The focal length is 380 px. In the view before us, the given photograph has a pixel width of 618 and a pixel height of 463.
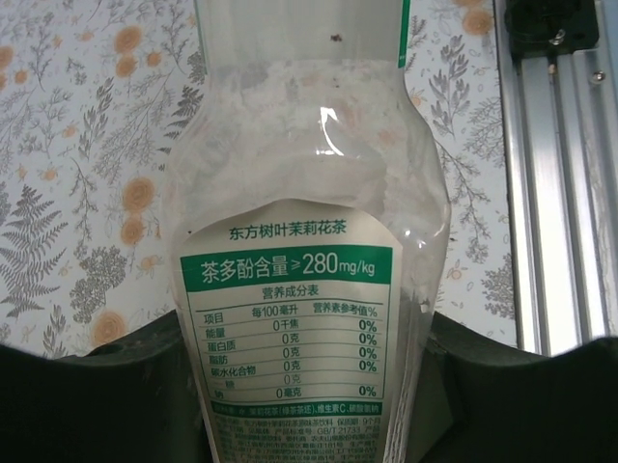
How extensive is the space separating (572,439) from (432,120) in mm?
354

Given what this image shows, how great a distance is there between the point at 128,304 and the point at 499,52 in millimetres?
444

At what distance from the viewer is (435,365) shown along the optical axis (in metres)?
0.073

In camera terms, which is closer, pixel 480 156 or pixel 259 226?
pixel 259 226

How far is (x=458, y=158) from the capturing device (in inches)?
13.57

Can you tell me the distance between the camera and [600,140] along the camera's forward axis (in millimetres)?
321

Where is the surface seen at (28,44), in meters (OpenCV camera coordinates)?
(-0.381, -0.258, 0.516)

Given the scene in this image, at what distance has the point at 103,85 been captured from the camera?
46.6 cm

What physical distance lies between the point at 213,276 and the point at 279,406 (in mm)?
33

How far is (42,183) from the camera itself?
450 millimetres

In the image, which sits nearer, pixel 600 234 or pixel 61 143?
pixel 600 234

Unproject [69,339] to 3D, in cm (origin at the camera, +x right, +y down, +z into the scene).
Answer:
(-24.6, 11.1, 39.0)

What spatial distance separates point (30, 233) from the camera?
43.5cm

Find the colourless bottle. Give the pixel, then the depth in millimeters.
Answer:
[309, 193], 67 millimeters

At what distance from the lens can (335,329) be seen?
75 millimetres

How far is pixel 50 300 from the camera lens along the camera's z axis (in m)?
0.406

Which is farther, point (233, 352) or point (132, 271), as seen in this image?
point (132, 271)

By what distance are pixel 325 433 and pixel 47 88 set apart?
0.577 metres
